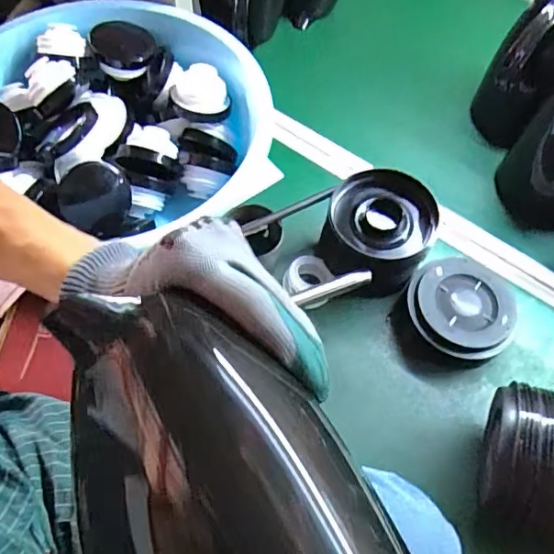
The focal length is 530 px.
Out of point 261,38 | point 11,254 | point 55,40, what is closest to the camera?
point 11,254

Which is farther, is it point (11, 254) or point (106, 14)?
point (106, 14)

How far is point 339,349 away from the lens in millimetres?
594

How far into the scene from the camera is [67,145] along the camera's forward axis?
571 millimetres

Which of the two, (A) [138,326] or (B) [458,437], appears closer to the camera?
(A) [138,326]

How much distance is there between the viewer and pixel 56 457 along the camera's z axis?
0.464m

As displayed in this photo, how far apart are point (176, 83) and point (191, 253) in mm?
482

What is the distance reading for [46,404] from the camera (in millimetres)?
519

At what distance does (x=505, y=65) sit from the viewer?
632 millimetres

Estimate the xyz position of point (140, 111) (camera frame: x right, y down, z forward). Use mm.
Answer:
(-179, -217, 698)

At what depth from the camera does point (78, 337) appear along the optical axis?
0.236 metres

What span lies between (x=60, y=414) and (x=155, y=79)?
42.5 centimetres

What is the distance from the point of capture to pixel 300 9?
847mm

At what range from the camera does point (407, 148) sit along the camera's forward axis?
911mm

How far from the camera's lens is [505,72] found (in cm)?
64.2

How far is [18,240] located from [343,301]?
0.386 m

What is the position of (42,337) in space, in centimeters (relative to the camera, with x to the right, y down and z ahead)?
(-28.7, 7.4, 65.2)

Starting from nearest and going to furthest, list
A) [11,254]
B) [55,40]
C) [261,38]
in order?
[11,254]
[55,40]
[261,38]

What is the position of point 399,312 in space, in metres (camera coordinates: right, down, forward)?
(0.144, 0.042, 0.626)

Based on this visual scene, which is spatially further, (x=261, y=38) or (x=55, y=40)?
(x=261, y=38)

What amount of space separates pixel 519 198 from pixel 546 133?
0.098 m

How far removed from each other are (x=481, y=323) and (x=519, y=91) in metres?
0.346

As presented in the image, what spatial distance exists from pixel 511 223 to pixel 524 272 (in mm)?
114
